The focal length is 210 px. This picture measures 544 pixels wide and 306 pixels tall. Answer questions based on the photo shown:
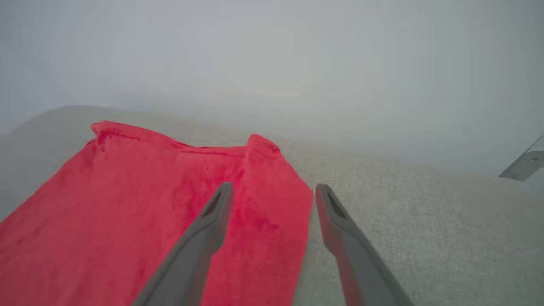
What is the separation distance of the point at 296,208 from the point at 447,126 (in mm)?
316

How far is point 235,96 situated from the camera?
441 millimetres

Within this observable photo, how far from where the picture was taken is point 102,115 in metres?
0.384

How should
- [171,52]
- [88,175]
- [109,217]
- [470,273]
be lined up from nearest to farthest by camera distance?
[470,273] < [109,217] < [88,175] < [171,52]

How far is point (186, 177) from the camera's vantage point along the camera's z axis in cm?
24.6

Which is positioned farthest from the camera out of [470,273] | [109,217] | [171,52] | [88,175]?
[171,52]

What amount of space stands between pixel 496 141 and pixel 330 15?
0.337 meters

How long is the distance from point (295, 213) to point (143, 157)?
21.0 cm

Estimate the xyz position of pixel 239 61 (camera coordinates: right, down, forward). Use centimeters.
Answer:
(-5.8, -16.4, 38.0)

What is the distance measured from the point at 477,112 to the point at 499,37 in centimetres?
11.3

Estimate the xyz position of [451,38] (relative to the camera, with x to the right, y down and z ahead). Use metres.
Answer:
(0.230, -0.145, 0.258)

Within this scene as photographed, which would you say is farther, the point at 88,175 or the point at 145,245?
the point at 88,175

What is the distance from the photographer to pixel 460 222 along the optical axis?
0.197m

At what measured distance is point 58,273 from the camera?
168 millimetres

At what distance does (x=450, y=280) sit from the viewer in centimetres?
16.1

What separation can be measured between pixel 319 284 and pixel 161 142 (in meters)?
0.260

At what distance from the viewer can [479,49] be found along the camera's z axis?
25.6 centimetres

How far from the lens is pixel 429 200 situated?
0.708 feet

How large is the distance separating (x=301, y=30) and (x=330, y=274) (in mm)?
314

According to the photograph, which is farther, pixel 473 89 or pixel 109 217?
pixel 473 89

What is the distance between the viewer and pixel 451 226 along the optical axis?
195 mm

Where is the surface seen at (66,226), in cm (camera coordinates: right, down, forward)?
(-20.4, 7.4, 20.1)

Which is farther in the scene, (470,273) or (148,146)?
(148,146)
